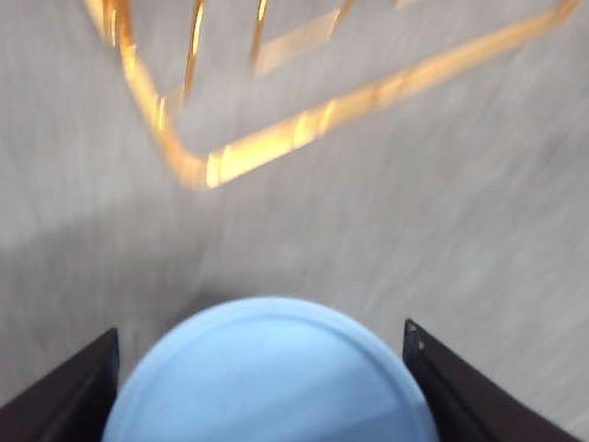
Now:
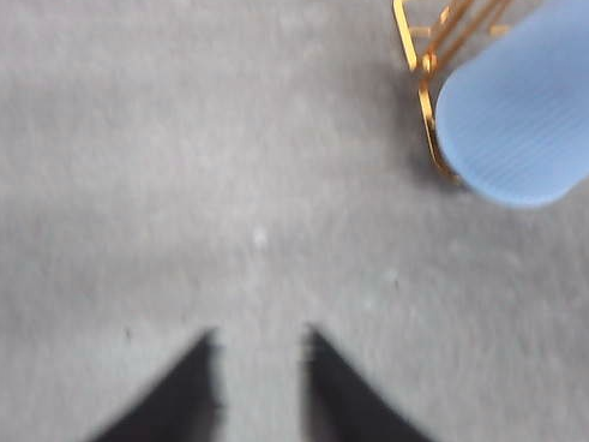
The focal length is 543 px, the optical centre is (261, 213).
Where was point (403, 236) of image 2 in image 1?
[134, 271]
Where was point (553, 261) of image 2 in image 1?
[342, 242]
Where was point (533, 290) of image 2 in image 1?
[323, 289]
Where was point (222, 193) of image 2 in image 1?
out of view
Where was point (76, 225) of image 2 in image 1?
out of view
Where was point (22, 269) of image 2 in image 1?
out of view
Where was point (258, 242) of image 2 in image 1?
out of view
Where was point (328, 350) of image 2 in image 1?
on the gripper
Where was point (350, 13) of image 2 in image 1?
out of view
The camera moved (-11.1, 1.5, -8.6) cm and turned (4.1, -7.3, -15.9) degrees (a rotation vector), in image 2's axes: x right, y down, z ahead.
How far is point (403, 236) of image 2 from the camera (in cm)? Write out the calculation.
In image 1: (134, 271)
Lens distortion: small
Without the rotation = (134, 271) rotated by (-4.1, 7.3, 15.9) degrees = (188, 281)
Disparity in x = 188 - 403 = -215 px
Pixels from centre = 188 - 261 = -73 px
Depth = (focal length * move right - pixels from centre * move ahead) / disparity = (543 * (-11.1) - (-73) * (-8.6)) / (-215) = (-6027.3 - 627.8) / (-215) = -6655.1 / (-215) = 31.0 cm
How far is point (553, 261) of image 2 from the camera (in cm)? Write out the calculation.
In image 1: (342, 242)
Lens distortion: small
Without the rotation = (342, 242) rotated by (-4.1, 7.3, 15.9) degrees = (397, 314)
Disparity in x = 397 - 553 = -156 px
Pixels from centre = 397 - 261 = 136 px
Depth = (focal length * move right - pixels from centre * move ahead) / disparity = (543 * (-11.1) - 136 * (-8.6)) / (-156) = (-6027.3 - (-1169.6)) / (-156) = -4857.7 / (-156) = 31.1 cm
